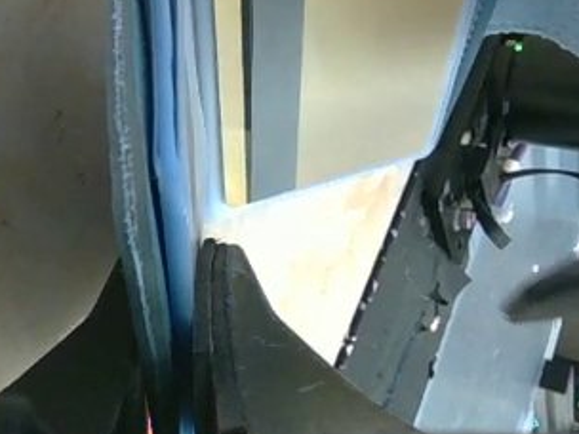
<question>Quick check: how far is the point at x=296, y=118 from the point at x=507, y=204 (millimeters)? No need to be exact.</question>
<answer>331</answer>
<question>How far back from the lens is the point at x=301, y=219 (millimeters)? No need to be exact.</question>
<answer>272</answer>
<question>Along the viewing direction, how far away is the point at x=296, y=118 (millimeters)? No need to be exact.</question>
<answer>188</answer>
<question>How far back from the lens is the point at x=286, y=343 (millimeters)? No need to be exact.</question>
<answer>105</answer>
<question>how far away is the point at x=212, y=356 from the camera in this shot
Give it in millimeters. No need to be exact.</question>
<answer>99</answer>
